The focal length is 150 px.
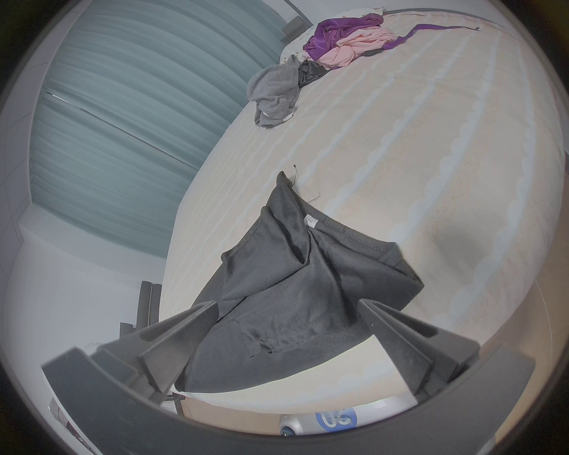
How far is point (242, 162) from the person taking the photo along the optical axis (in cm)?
42.7

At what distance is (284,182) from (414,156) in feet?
0.533

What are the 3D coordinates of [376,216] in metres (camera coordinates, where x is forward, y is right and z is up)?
(0.135, 0.089, 0.010)

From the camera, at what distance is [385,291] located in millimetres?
100

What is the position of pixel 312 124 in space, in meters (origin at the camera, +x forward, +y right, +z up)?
(0.260, 0.054, 0.199)

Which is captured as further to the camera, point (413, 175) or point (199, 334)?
point (413, 175)

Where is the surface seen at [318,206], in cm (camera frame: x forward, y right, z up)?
(18.9, 4.2, 2.7)

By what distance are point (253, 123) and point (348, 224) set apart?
1.970ft

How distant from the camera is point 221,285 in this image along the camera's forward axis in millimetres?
255

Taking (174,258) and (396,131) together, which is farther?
(174,258)

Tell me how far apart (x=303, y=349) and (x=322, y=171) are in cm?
21.3

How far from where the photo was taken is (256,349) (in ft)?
0.514

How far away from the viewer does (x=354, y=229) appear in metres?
0.147

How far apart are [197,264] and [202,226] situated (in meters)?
0.133

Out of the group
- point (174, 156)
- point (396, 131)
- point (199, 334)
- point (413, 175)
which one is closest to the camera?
point (199, 334)

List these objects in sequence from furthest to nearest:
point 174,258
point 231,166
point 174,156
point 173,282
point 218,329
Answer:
point 174,156
point 174,258
point 173,282
point 231,166
point 218,329

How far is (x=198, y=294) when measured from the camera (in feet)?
1.135

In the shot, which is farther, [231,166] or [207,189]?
[207,189]

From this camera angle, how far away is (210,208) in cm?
48.1

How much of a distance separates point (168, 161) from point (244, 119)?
112.1 cm

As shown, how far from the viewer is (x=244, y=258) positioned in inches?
9.18

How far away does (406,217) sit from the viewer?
11.5cm

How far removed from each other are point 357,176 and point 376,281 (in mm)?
118
